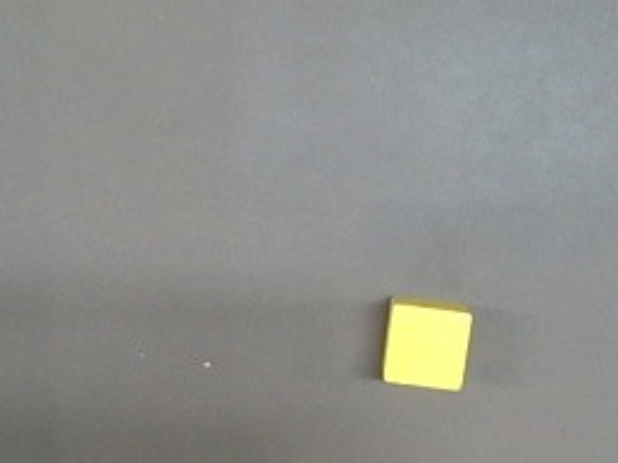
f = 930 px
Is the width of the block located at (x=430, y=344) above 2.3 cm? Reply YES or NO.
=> YES
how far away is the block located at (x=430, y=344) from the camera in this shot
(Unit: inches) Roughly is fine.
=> Approx. 23 in
